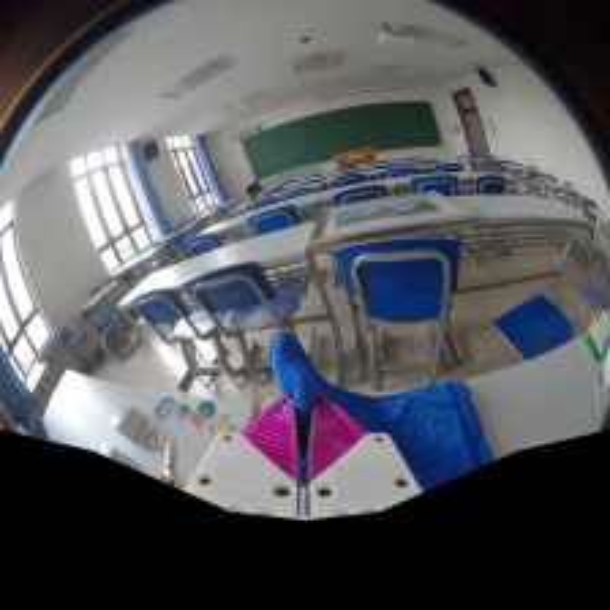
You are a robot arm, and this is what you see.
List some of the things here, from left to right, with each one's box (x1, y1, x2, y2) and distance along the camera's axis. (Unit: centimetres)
blue curtain: [125, 142, 172, 237], 394.0 cm
blue chair: [131, 289, 245, 389], 103.2 cm
black speaker: [144, 142, 158, 161], 355.3 cm
scissors: [158, 438, 182, 490], 24.1 cm
blue chair: [185, 234, 221, 256], 174.7 cm
blue chair: [185, 261, 302, 384], 90.3 cm
blue curtain: [193, 136, 226, 207], 526.5 cm
green chalkboard: [242, 101, 441, 180], 467.4 cm
blue chair: [248, 204, 300, 234], 169.7 cm
blue chair: [332, 185, 389, 204], 141.4 cm
blue chair: [335, 240, 463, 389], 67.8 cm
blue chair: [411, 174, 458, 196], 133.6 cm

